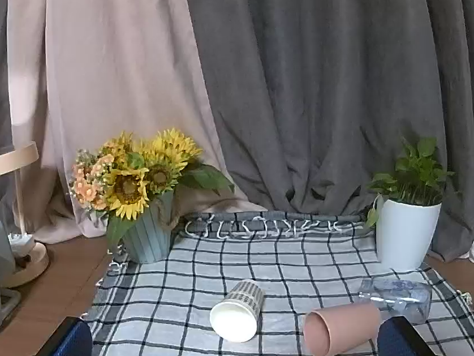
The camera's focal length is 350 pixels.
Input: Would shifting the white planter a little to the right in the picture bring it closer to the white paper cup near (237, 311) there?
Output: no
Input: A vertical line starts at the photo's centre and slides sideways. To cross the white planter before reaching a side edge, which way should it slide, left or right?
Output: right
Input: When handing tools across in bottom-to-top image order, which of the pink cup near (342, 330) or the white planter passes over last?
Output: the white planter
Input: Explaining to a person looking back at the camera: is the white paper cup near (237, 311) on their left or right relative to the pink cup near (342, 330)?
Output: right
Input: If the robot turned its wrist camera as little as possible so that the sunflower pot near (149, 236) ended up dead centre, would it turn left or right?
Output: left
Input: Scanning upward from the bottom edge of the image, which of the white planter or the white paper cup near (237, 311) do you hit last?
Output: the white planter
